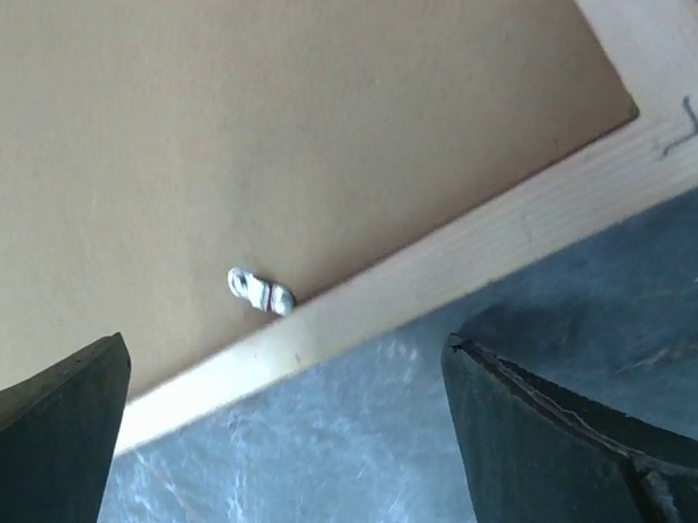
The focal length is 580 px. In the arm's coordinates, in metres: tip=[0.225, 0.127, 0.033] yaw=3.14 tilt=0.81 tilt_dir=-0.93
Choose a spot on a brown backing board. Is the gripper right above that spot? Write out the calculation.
Brown backing board: at (56, 136)
Going straight down, the gripper lands at: (326, 323)
Offset right in the picture ≈ -0.114 m
Offset up in the picture ≈ 0.052 m
Picture right, in the arm's axes = (cos(yaw), sin(yaw)) = (cos(3.14), sin(3.14)) = (-1.000, 0.002)
Picture up, in the arm's axes = (-sin(yaw), cos(yaw)) = (-0.002, -1.000)
Move = offset right × picture right + offset up × picture up = -0.114 × (-1.000, 0.002) + 0.052 × (-0.002, -1.000) = (0.114, -0.052) m
Target = tip + move = (0.225, 0.127) + (0.114, -0.052) = (0.339, 0.075) m
Distance to move = √(0.114² + (-0.052)²) = 0.125 m
Lined up (within 0.02 m)? 0.125 ≥ 0.02, so no
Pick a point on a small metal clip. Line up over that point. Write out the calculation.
Small metal clip: at (267, 295)
Going straight down, the gripper lands at: (326, 323)
Offset right in the picture ≈ -0.022 m
Offset up in the picture ≈ 0.005 m
Picture right, in the arm's axes = (cos(yaw), sin(yaw)) = (cos(3.14), sin(3.14)) = (-1.000, 0.002)
Picture up, in the arm's axes = (-sin(yaw), cos(yaw)) = (-0.002, -1.000)
Move = offset right × picture right + offset up × picture up = -0.022 × (-1.000, 0.002) + 0.005 × (-0.002, -1.000) = (0.022, -0.005) m
Target = tip + move = (0.225, 0.127) + (0.022, -0.005) = (0.247, 0.122) m
Distance to move = √(0.022² + (-0.005)²) = 0.023 m
Lined up already (within 0.02 m)? 0.023 ≥ 0.02, so no
